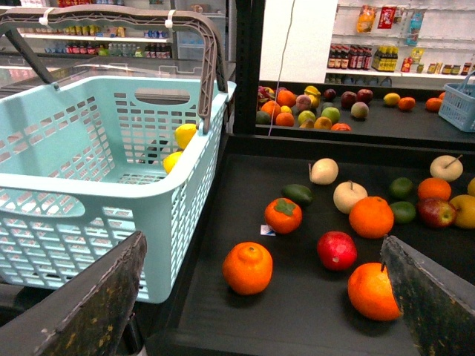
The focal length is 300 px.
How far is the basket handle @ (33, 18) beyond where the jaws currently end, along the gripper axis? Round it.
10 inches.
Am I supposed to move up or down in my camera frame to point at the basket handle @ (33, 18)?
Up.
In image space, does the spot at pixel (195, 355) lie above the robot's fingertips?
No.
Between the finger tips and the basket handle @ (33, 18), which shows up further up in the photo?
The basket handle @ (33, 18).
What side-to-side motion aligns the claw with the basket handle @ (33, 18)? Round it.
Left by 8 inches.
